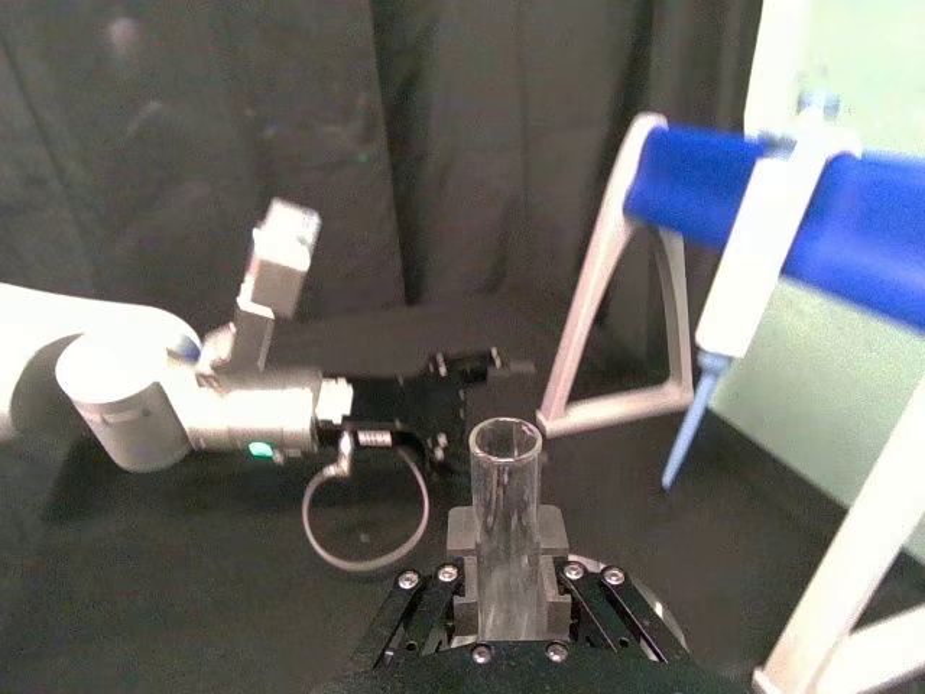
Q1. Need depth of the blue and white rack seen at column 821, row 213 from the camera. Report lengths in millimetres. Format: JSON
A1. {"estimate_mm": 296}

